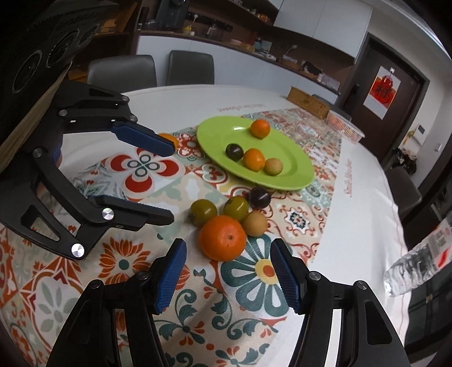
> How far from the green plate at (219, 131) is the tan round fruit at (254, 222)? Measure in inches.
8.1
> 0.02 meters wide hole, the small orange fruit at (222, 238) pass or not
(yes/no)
no
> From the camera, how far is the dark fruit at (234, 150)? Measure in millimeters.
249
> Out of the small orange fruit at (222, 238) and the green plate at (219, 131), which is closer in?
small orange fruit
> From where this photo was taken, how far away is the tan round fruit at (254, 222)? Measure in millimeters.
173
